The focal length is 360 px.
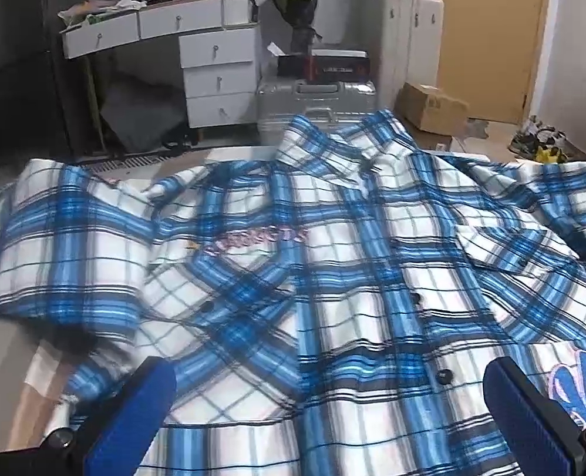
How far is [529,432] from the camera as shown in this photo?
2.64 inches

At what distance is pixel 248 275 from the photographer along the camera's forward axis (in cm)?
30.4

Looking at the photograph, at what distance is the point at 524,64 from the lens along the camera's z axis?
1.694 meters

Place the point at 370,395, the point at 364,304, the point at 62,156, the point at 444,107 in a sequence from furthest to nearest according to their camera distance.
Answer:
the point at 62,156
the point at 444,107
the point at 364,304
the point at 370,395

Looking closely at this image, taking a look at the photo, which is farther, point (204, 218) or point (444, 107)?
point (444, 107)

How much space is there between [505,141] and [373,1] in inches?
40.59

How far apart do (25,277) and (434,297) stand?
0.326 meters

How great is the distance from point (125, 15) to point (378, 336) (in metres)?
1.623

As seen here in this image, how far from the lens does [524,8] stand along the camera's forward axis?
57.92 inches

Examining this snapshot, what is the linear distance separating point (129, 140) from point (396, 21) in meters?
1.322

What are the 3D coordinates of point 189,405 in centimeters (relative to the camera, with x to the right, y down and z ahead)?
(-6.9, 10.6, 21.0)

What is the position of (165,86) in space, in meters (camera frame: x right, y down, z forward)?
(-0.659, -0.772, 1.654)

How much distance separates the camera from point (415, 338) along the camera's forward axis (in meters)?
0.243

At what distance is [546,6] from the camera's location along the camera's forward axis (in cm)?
140.9

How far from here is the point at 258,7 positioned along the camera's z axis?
150.4 centimetres

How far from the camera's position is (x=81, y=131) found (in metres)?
1.588

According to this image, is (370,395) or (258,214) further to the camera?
(258,214)

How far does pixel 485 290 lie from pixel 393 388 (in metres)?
0.136

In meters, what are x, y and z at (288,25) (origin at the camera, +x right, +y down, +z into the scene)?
(-0.045, -1.039, 1.558)

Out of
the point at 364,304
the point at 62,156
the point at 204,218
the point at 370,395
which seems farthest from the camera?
the point at 62,156

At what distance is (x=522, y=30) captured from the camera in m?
1.562

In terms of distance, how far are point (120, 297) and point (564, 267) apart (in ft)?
1.322

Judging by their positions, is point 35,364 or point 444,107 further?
point 444,107
